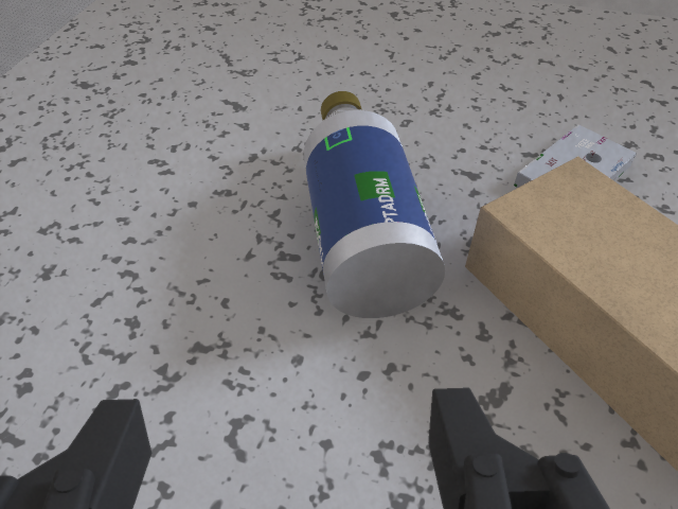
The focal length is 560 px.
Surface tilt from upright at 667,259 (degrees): 90
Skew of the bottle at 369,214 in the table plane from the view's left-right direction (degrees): 81
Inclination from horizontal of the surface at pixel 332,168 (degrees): 37
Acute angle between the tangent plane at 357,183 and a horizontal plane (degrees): 15
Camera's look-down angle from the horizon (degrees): 49
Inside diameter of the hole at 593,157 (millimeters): 11
